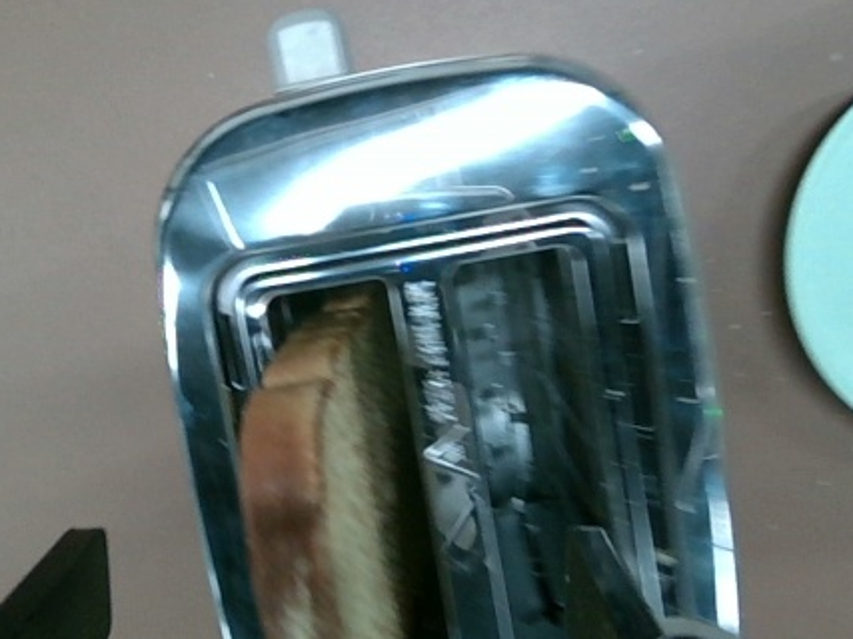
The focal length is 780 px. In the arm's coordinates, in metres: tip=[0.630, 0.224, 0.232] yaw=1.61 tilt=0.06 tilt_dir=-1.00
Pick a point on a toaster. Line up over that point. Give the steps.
Toaster: at (494, 192)
Going straight down, the gripper lands at: (349, 499)
Offset right in the image ≈ 0.038 m
Offset up in the image ≈ 0.072 m
Image right, in the arm's axes = (cos(yaw), sin(yaw)) = (cos(1.61), sin(1.61)) = (-0.039, 0.999)
Image up, in the arm's axes = (-sin(yaw), cos(yaw)) = (-0.999, -0.039)
Move = offset right × image right + offset up × image up = 0.038 × (-0.039, 0.999) + 0.072 × (-0.999, -0.039) = (-0.073, 0.035) m
Goal = tip + move = (0.630, 0.224) + (-0.073, 0.035) = (0.557, 0.259) m
Length of the move = √((-0.073)² + 0.035²) = 0.081 m
Lined up before the move (within 0.02 m)? 0.081 ≥ 0.02, so no
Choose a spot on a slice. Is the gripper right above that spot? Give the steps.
Slice: at (334, 522)
Going straight down, the gripper lands at: (349, 499)
Offset right in the image ≈ -0.003 m
Offset up in the image ≈ -0.003 m
Image right, in the arm's axes = (cos(yaw), sin(yaw)) = (cos(1.61), sin(1.61)) = (-0.039, 0.999)
Image up, in the arm's axes = (-sin(yaw), cos(yaw)) = (-0.999, -0.039)
Move = offset right × image right + offset up × image up = -0.003 × (-0.039, 0.999) + (-0.003) × (-0.999, -0.039) = (0.003, -0.003) m
Goal = tip + move = (0.630, 0.224) + (0.003, -0.003) = (0.633, 0.221) m
Length of the move = √(0.003² + (-0.003)²) = 0.004 m
Lined up (within 0.02 m)? 0.004 < 0.02, so yes
